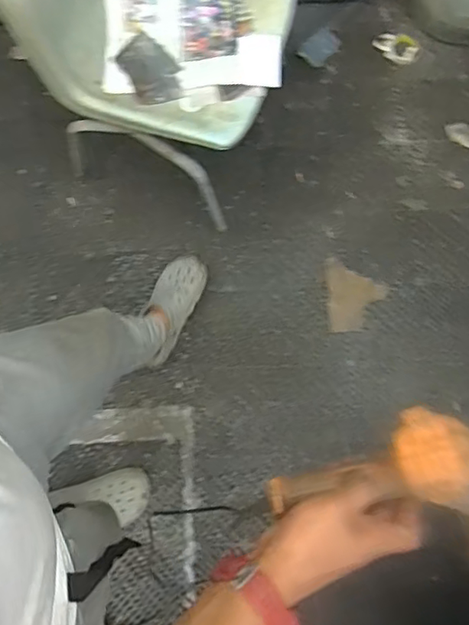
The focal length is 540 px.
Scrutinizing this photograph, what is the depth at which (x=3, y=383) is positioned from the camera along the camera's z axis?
61.3 centimetres

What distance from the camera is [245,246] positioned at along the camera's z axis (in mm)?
1418

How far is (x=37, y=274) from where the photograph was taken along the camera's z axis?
4.646 ft

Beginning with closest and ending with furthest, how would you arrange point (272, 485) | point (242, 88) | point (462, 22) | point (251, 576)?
point (251, 576) → point (272, 485) → point (242, 88) → point (462, 22)

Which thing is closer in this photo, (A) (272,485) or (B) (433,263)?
(A) (272,485)

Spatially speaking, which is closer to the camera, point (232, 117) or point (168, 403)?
point (232, 117)

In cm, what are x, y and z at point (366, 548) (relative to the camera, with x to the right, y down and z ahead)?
(10.5, 18.5, 45.4)

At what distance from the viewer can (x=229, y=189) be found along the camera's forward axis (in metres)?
1.434

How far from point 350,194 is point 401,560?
35.65 inches

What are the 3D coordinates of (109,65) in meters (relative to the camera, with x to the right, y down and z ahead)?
(-0.260, -0.511, 1.069)

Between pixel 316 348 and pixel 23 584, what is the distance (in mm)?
1075

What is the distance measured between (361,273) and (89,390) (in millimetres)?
819

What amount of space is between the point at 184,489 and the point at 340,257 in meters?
0.692

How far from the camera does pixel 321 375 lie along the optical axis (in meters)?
1.382

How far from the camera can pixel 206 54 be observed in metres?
1.055

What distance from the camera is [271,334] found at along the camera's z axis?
1388mm

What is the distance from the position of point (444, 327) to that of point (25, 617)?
122.2 cm

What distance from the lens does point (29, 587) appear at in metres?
0.380

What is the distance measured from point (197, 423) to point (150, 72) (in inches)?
32.47

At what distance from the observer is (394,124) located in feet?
4.739

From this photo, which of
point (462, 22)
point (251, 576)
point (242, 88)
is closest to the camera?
point (251, 576)

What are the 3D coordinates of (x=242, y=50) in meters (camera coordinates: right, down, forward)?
(0.016, -0.536, 1.046)

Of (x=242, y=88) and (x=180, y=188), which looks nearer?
(x=242, y=88)
